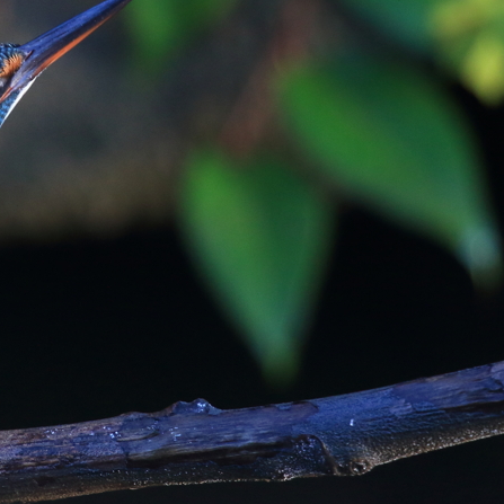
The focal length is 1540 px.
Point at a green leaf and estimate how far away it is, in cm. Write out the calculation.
Location: (259, 249)
Opposite edges: (220, 155), (293, 376)
Apparent span = sqrt((293 - 220)^2 + (376 - 155)^2) = 233 px
Actual span ≈ 8.6 cm
Depth = focal length * actual span / apparent span = 1540 * 8.6 / 233 = 56.8 cm
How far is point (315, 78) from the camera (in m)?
0.559
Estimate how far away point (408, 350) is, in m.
0.730
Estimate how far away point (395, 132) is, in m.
0.555
